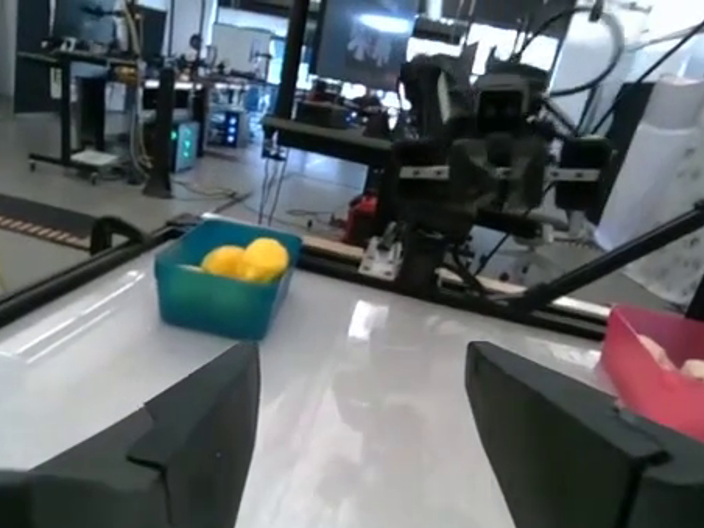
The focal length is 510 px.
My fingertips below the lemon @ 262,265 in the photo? Yes.
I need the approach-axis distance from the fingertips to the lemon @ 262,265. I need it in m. 0.390 meters forward.
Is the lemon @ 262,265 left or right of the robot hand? Left, that's it.
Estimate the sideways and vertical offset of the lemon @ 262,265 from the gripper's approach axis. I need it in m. It's 0.067 meters left and 0.100 meters down.
